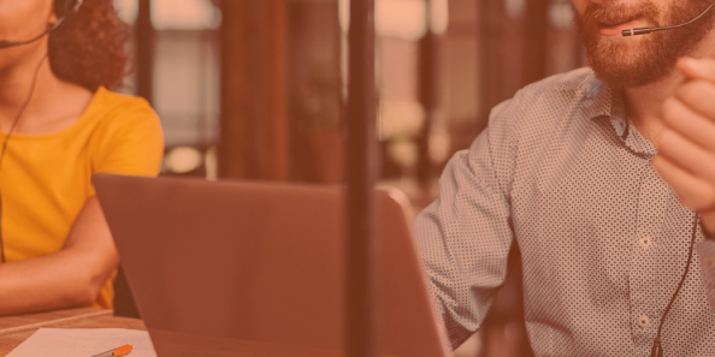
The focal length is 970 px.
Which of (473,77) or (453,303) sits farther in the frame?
(473,77)

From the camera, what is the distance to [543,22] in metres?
5.45

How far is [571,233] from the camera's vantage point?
1582mm

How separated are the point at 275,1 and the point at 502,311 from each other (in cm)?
226

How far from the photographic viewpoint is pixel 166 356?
0.97 metres

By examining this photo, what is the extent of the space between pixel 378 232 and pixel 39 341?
0.73m

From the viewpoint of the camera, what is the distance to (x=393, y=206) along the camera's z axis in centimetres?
74

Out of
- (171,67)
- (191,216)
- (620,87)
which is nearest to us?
(191,216)

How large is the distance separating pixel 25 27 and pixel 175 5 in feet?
12.0

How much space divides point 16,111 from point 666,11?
1312 millimetres

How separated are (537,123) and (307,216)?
3.18 ft

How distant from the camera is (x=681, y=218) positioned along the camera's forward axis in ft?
4.92

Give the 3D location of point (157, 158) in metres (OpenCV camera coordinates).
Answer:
(-0.42, -0.04, 1.99)

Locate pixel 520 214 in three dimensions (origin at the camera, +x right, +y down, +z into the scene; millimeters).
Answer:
(270, 60, 1634)

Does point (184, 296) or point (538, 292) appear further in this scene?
point (538, 292)

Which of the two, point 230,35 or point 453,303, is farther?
point 230,35

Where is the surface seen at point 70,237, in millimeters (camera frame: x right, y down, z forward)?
(-538, 111, 1776)

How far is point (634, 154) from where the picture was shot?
1.57 m

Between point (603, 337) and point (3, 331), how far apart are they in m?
0.92

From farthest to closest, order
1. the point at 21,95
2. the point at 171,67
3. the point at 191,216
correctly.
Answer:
the point at 171,67, the point at 21,95, the point at 191,216

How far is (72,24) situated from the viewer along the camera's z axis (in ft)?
6.85

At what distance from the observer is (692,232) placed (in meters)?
1.47

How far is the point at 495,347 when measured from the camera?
5.42 m
